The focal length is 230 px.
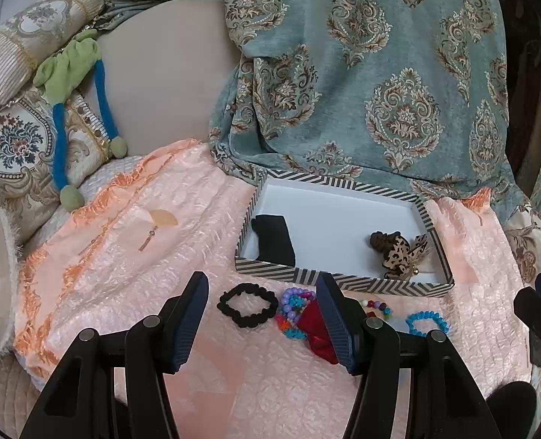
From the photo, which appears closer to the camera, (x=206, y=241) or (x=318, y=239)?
(x=206, y=241)

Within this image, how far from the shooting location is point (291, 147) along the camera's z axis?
531mm

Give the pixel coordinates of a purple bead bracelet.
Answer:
(294,303)

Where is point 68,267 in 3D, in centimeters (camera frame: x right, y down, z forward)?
(-35.0, 8.3, 28.4)

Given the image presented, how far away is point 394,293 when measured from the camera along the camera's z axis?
0.933 feet

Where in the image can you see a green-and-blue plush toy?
(73,71)

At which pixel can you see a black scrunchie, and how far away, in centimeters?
(248, 305), 27.2 centimeters

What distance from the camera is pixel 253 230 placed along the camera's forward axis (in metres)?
0.367

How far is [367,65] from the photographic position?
42.7 cm

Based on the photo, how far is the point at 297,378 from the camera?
202 millimetres

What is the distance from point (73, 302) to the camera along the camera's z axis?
0.231 metres

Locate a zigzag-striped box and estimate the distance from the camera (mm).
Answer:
(343,277), 272 mm

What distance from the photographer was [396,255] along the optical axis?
278 mm

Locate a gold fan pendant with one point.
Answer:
[159, 221]

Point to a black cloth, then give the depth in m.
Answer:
[276, 240], 0.323 m

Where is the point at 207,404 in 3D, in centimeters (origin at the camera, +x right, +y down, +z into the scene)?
(-6.3, 19.0, 17.6)

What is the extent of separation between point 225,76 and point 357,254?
0.518 meters

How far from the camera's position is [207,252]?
12.51 inches

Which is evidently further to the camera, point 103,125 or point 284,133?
point 103,125

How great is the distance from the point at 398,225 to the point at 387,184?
13.4cm

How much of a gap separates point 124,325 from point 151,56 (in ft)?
2.235

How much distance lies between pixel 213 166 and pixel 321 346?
44.1cm

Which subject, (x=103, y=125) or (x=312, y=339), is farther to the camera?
(x=103, y=125)
